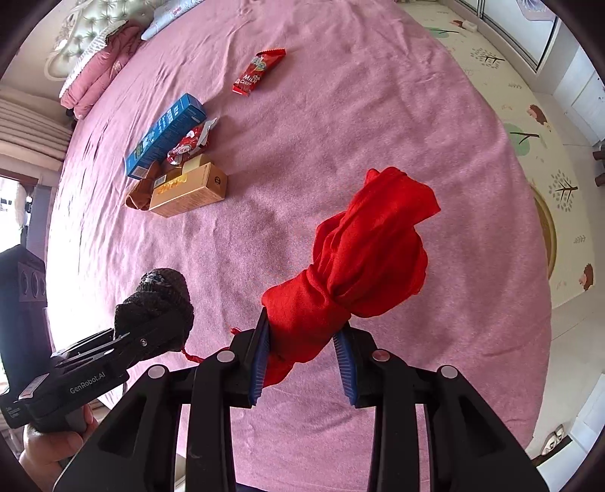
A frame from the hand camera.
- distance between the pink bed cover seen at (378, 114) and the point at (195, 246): 27.9cm.
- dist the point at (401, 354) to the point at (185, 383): 18.8cm.
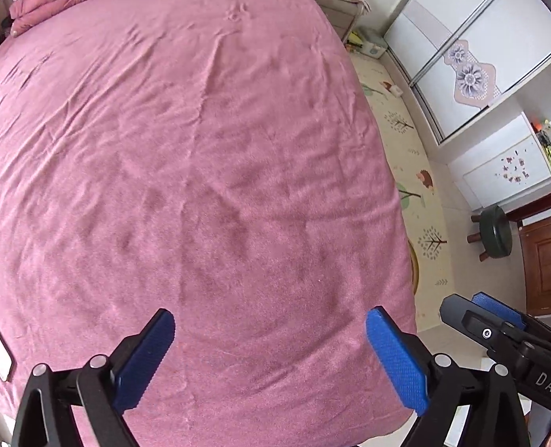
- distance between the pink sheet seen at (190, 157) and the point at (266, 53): 34.0cm.
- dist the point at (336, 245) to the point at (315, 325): 12.4cm.
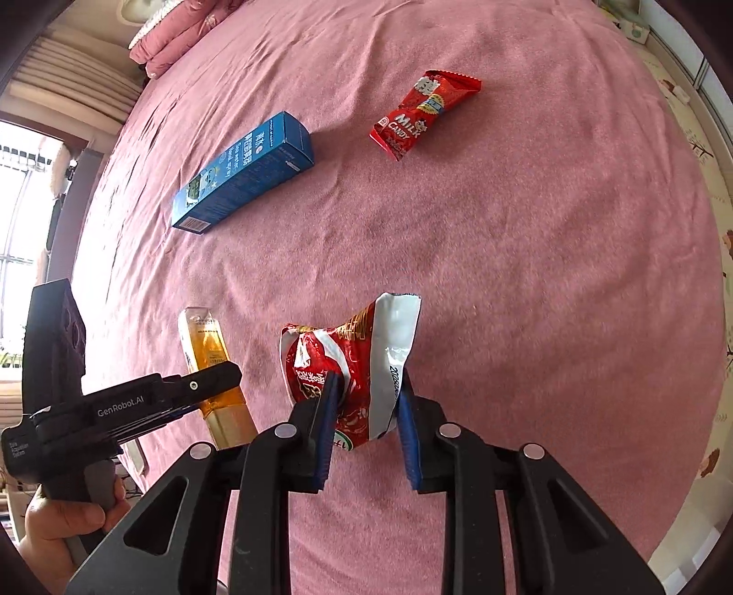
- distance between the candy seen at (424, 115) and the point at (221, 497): 24.2cm.
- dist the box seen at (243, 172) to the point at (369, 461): 26.1cm.
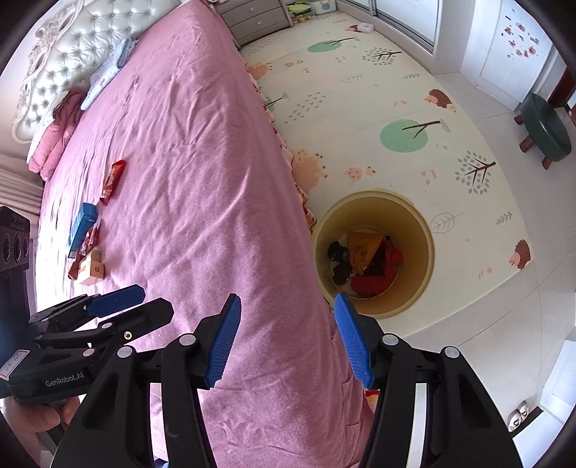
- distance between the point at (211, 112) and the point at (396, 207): 44.0cm.
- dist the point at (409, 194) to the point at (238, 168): 63.7cm.
